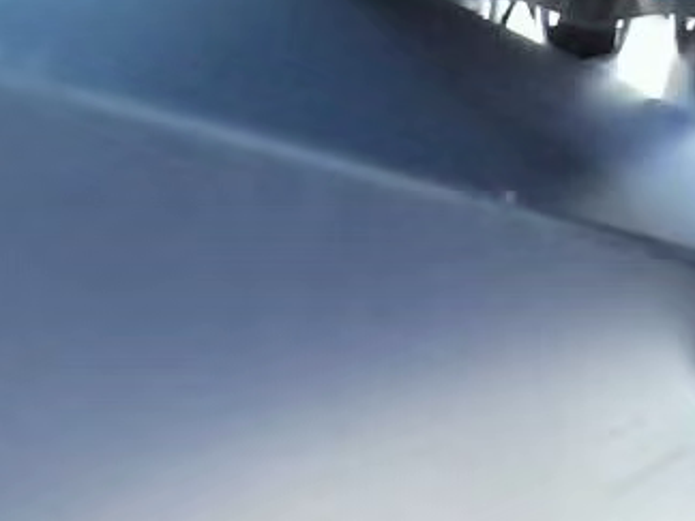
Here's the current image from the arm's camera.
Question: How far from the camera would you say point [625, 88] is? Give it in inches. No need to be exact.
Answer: ~4 inches

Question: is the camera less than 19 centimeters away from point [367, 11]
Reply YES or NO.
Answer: YES

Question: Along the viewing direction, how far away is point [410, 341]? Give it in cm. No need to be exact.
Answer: ~7 centimeters

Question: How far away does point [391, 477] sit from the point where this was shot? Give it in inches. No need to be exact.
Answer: ~3 inches

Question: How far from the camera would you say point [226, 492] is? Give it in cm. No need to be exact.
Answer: ~7 centimeters

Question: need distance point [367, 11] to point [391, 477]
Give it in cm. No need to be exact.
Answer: ~5 centimeters

